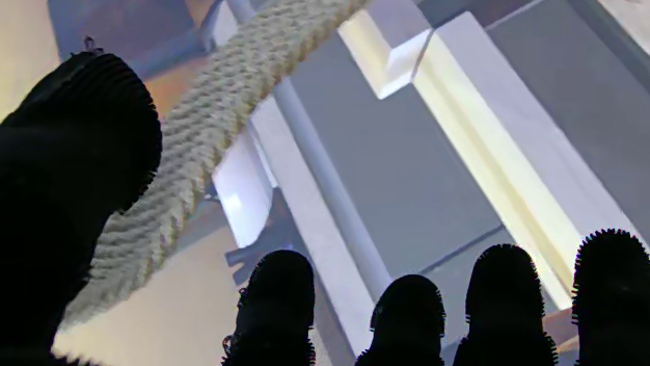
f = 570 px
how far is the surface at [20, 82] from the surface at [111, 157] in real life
It comes to 59 cm.

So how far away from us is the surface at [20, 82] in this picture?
59 cm or so.

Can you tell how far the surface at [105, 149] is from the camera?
8 cm, roughly.

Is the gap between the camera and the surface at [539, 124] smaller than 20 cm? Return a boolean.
False

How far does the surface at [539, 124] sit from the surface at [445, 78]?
About 8 cm, straight-line.

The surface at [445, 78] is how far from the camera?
Somewhere near 43 cm.

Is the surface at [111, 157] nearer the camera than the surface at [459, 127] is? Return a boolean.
True

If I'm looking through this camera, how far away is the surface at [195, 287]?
About 44 cm from the camera.

